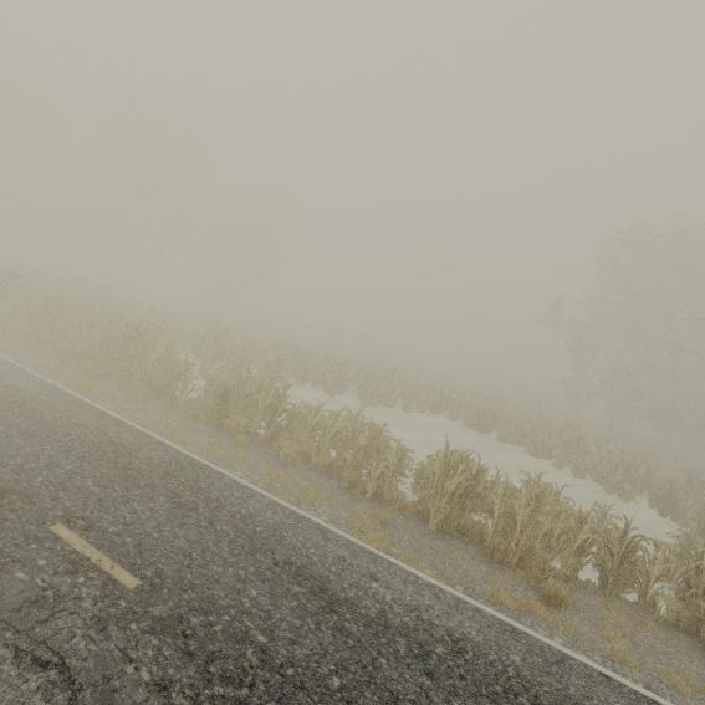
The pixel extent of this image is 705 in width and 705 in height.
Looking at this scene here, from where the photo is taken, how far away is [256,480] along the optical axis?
30.6 feet

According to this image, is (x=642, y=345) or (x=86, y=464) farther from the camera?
(x=642, y=345)

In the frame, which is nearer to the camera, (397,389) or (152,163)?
(397,389)

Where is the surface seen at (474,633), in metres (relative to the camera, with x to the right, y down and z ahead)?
(1.89, 4.41, 6.22)

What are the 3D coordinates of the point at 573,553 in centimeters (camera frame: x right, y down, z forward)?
(490, 450, 897)

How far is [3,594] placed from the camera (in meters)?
4.44

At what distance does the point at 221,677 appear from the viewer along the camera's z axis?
4.28 metres

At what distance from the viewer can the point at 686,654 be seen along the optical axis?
767 cm

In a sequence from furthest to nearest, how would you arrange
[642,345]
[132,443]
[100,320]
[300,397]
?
1. [642,345]
2. [300,397]
3. [100,320]
4. [132,443]

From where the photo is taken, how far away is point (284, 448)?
35.8 ft

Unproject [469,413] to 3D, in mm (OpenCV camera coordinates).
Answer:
(6554, 3494, 22744)

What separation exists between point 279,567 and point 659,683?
658 centimetres

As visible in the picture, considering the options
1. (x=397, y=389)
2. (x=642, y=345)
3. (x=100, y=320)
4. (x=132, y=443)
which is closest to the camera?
(x=132, y=443)

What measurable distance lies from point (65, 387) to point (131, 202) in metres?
34.4

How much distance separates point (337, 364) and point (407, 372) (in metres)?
14.4

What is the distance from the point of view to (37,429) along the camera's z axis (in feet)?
27.0

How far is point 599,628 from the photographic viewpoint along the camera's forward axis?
7664 mm

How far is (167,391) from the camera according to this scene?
13.4 m

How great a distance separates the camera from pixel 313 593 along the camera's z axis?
596cm

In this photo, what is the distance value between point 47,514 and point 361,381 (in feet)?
57.1

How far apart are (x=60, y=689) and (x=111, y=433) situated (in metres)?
6.29

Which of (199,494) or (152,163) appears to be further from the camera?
(152,163)
